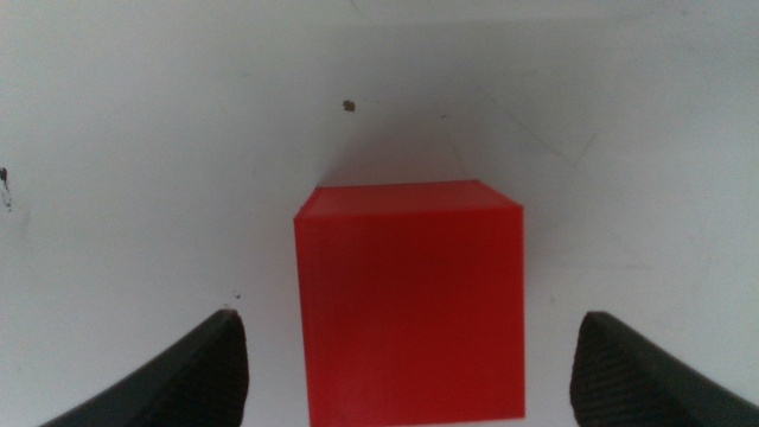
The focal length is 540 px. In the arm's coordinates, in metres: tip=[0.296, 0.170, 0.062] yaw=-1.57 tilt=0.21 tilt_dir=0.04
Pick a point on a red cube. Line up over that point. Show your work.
Red cube: pixel (412, 254)
Going straight down, the gripper lands at: (409, 354)
Gap right in the image ≈ 0.000 m
Gap up in the image ≈ 0.022 m
Image right, in the arm's axes = (cos(yaw), sin(yaw)) = (cos(-1.57), sin(-1.57)) = (0.001, -1.000)
Image up, in the arm's axes = (-sin(yaw), cos(yaw)) = (1.000, 0.001)
Move = gap right * image right + gap up * image up = 0.000 * (0.001, -1.000) + 0.022 * (1.000, 0.001) = (0.022, 0.000) m
Target = tip + move = (0.296, 0.170) + (0.022, 0.000) = (0.318, 0.170) m
Length of the move = sqrt(0.022^2 + 0.000^2) = 0.022 m
Lined up before the move (within 0.02 m)? 0.022 >= 0.02, so no
